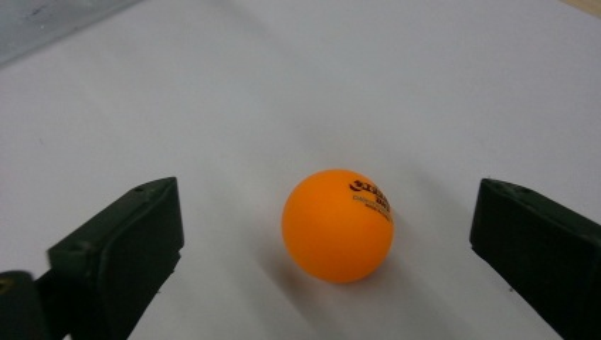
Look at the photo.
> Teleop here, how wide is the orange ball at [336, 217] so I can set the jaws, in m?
0.038 m
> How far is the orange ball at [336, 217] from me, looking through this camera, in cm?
9.6 cm
